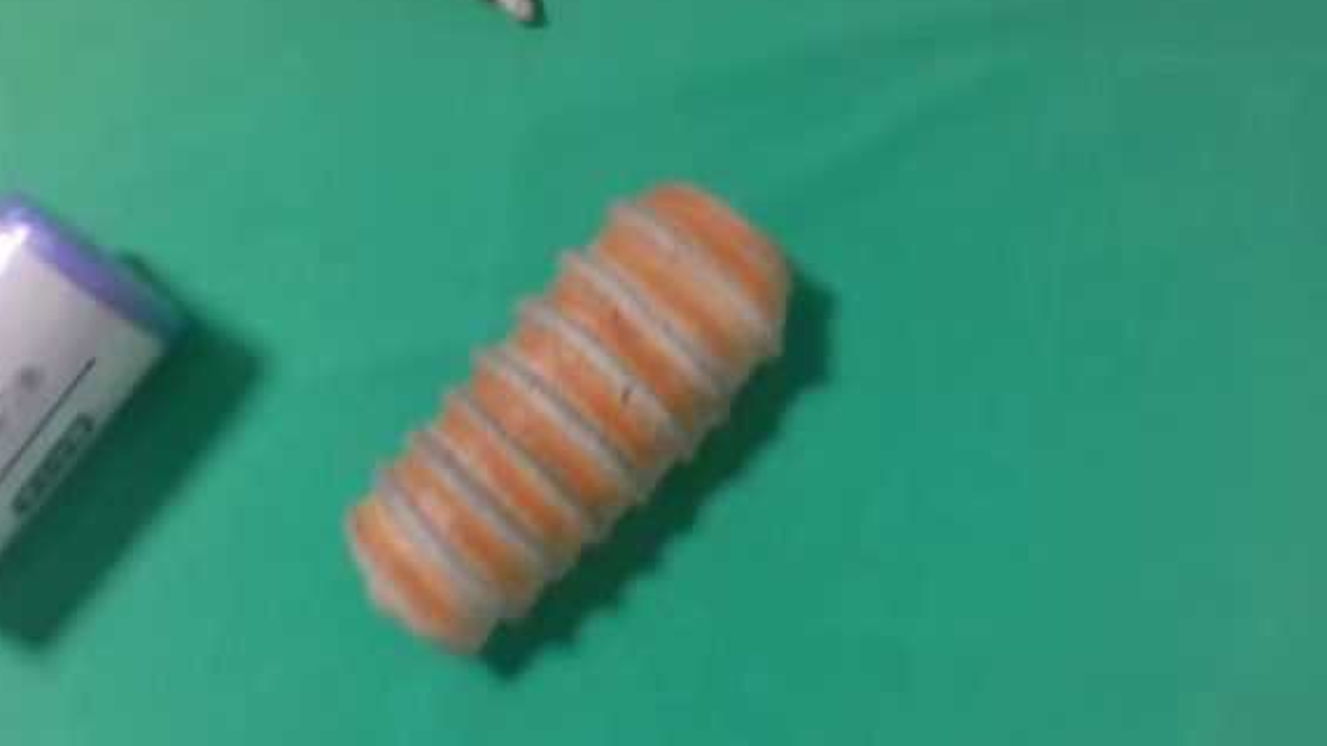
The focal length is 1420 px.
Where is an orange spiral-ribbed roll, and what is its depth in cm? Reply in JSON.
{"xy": [623, 364], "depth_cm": 37.3}
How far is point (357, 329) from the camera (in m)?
0.44
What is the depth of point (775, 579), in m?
0.39
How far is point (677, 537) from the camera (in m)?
0.40
